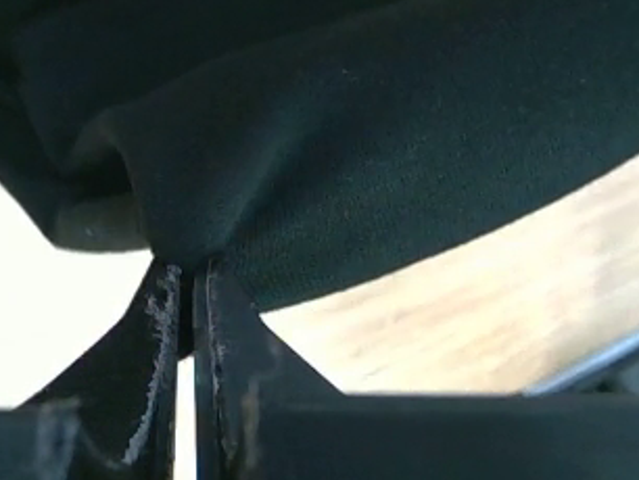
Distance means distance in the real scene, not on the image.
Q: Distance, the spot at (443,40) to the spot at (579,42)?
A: 28 mm
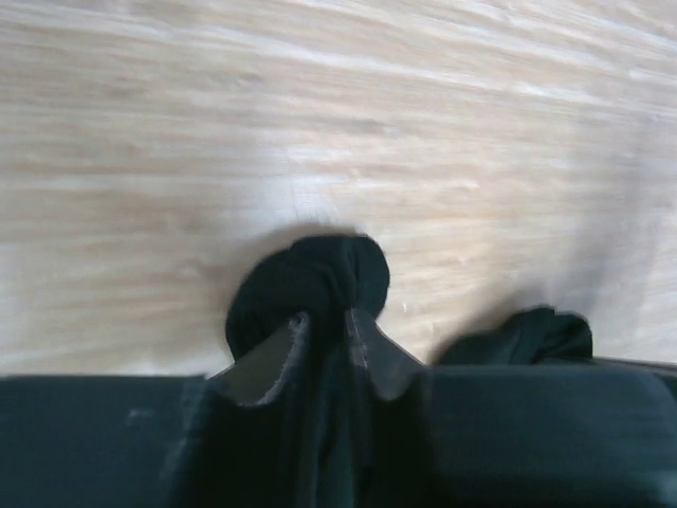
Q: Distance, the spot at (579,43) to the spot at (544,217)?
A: 85 mm
